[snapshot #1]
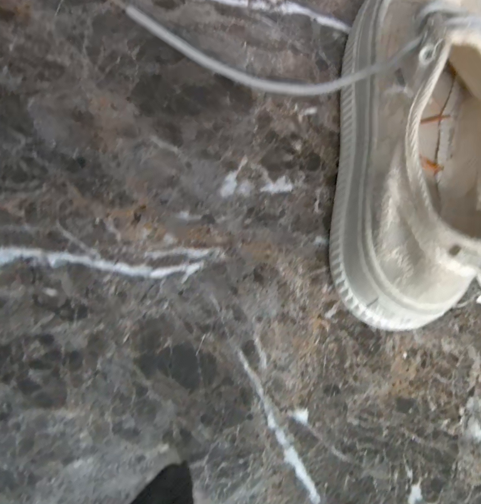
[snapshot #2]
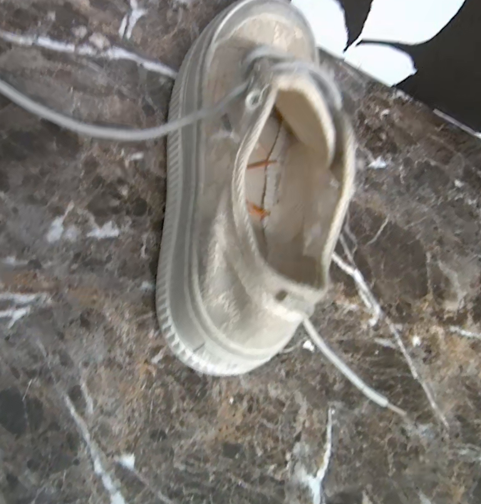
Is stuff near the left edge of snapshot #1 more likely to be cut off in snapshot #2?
yes
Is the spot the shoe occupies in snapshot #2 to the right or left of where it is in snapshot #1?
left
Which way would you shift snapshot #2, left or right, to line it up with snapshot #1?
right
